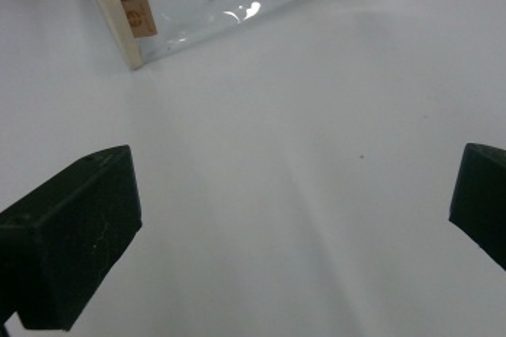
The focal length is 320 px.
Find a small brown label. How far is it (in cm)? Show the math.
Location: (136, 6)
Edges: (129, 19), (151, 12)
Size in the image = √((151 − 129)² + (19 − 12)²) = 23 px
Actual size ≈ 1.7 cm
Depth = focal length × actual size / size in the image = 320 × 1.7 / 23 = 23.7 cm
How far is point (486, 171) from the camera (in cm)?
7.7
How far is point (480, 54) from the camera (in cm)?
25.2
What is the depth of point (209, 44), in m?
0.266
